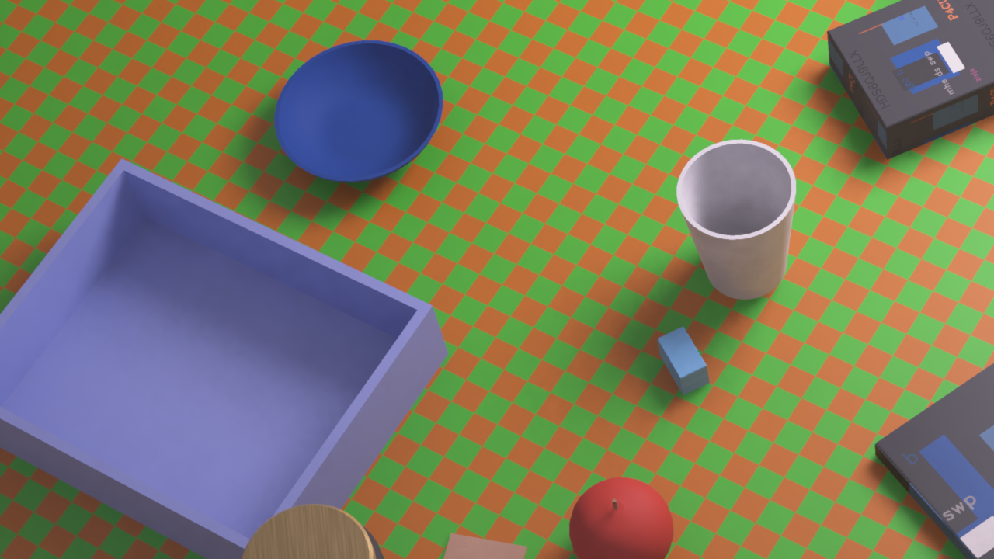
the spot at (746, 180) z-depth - 177 cm
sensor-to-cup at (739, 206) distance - 179 cm
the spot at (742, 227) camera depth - 181 cm
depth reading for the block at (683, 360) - 174 cm
